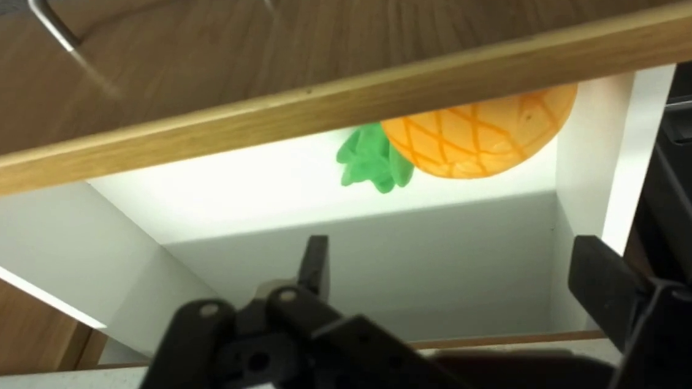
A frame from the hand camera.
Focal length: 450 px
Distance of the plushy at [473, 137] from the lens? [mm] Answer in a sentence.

The depth of the plushy at [473, 137] is 198 mm.

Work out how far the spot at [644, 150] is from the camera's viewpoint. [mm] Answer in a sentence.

The distance between the lens and the spot at [644, 150] is 180 mm.

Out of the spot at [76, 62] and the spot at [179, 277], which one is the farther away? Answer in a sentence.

Between the spot at [76, 62] and the spot at [179, 277], the one lying at greater depth is the spot at [179, 277].

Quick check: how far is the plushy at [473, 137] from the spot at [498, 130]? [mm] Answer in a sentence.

The vector from the plushy at [473, 137] to the spot at [498, 130] has a length of 12 mm.

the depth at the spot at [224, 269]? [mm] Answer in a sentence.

From the viewpoint of this photo, the spot at [224, 269] is 464 mm away.

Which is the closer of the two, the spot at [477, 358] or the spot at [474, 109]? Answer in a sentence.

The nearer to the camera, of the spot at [477, 358] and the spot at [474, 109], is the spot at [477, 358].

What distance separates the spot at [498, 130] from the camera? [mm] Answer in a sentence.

The range from the camera to the spot at [498, 130] is 191 mm.

